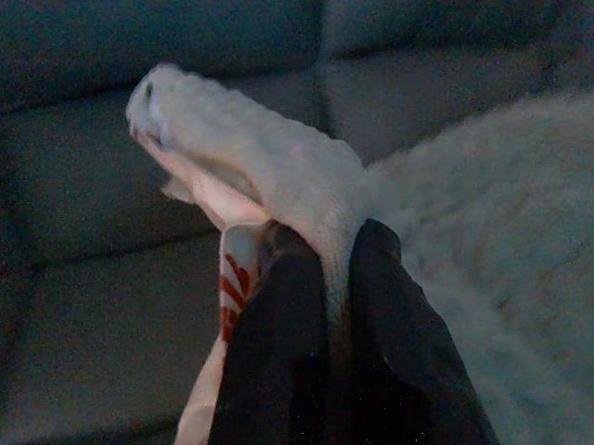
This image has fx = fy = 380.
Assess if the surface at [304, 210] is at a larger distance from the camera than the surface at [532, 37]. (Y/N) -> N
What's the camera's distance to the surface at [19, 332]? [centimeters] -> 48.4 centimetres
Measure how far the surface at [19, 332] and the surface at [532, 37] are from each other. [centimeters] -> 111.9 centimetres
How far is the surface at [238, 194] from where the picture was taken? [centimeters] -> 10.8 centimetres
